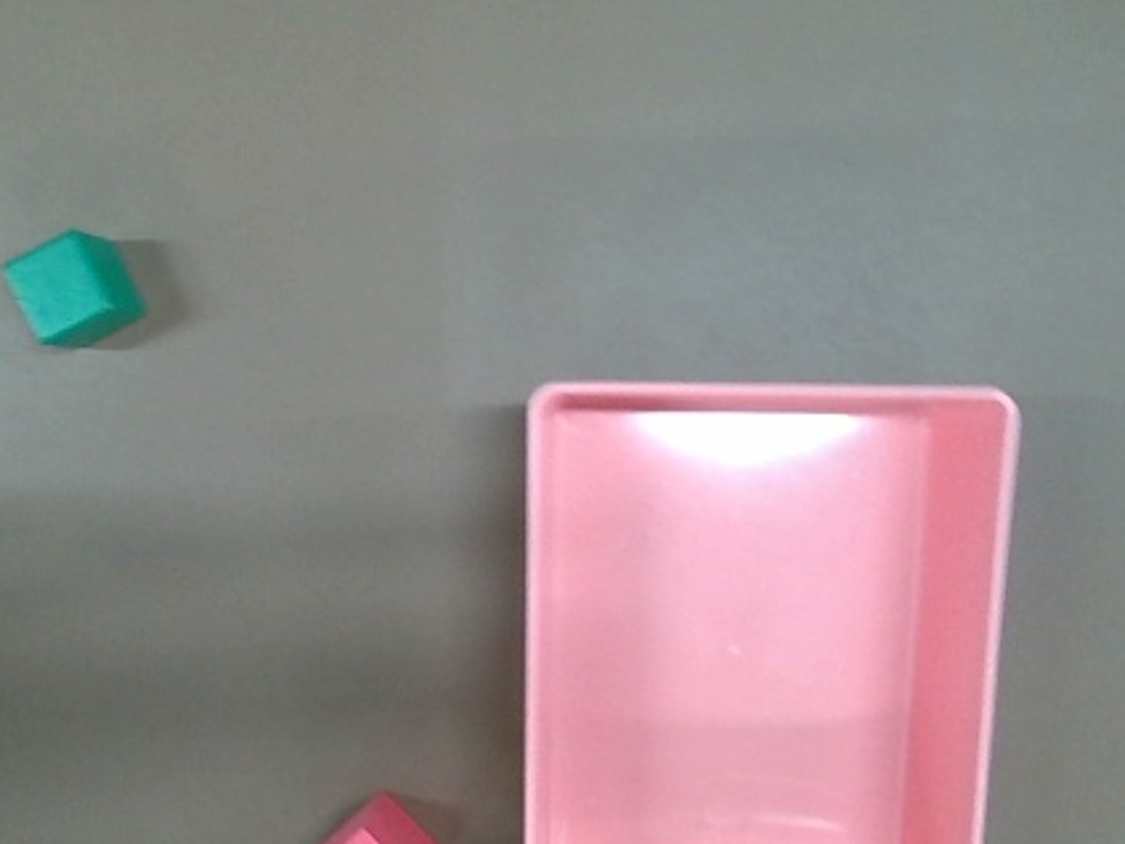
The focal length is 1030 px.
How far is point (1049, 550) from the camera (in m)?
0.606
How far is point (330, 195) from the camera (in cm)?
60.5
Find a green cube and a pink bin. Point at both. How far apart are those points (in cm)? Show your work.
Green cube: pixel (75, 293), depth ≈ 57.7 cm
Pink bin: pixel (765, 563), depth ≈ 61.6 cm
Gap across the image ≈ 42.7 cm
Depth gap = 61.6 - 57.7 = 3.9 cm
Distance = √(gap across the image² + depth gap²) = √(42.7² + 3.9²) = 42.9 cm
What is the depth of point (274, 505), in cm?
63.6
